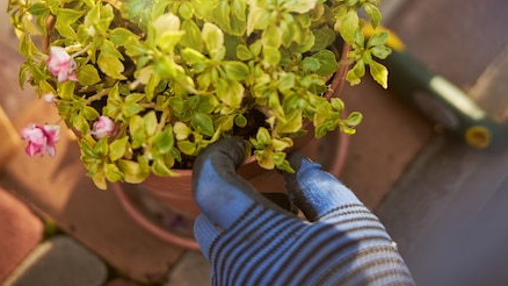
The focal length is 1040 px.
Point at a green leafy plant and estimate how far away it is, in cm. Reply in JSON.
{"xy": [187, 13], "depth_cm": 66.4}
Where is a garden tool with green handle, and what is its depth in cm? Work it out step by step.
Position in the image: (440, 98)
Opposite edges: (367, 34), (500, 147)
Apparent span = √((500 - 367)² + (147 - 34)²) = 175 px
True span ≈ 15.7 cm
Depth = focal length · true span / apparent span = 1040 · 15.7 / 175 = 93.3 cm
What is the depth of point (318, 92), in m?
0.706
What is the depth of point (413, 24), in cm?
100.6
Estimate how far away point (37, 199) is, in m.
0.919
